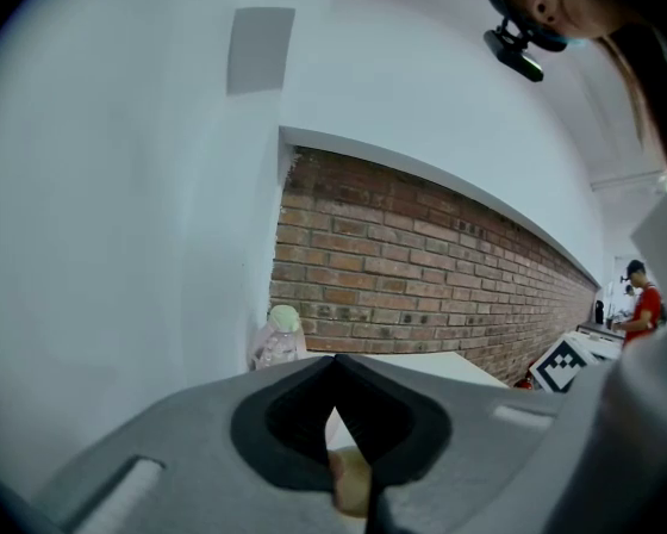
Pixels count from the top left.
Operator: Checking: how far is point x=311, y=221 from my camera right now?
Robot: Point x=311, y=221 sits about 57.3 centimetres away.
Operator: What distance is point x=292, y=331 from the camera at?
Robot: 42.5 centimetres or so.
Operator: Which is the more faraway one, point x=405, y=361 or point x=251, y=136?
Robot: Point x=405, y=361 is deeper.
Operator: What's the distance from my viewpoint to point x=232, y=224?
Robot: Approximately 35.1 centimetres.
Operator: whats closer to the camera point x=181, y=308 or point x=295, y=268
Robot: Point x=181, y=308.
